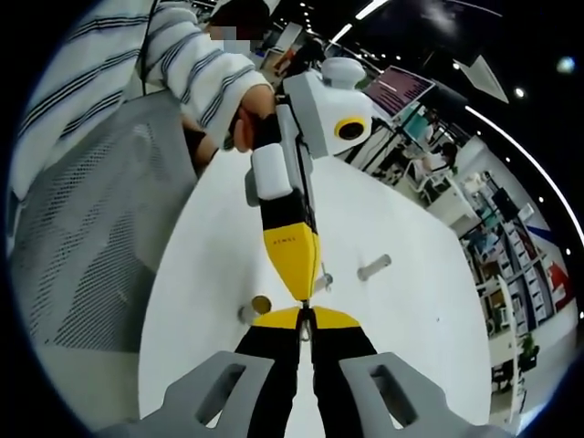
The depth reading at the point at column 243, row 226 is 277 mm.
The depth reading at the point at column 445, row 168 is 1785 mm.
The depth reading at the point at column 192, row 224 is 238 mm.
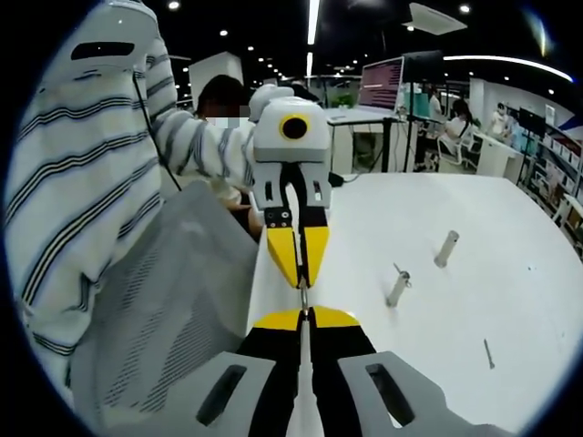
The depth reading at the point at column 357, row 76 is 4050 mm.
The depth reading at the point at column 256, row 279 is 285 mm.
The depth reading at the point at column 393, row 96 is 509 mm.
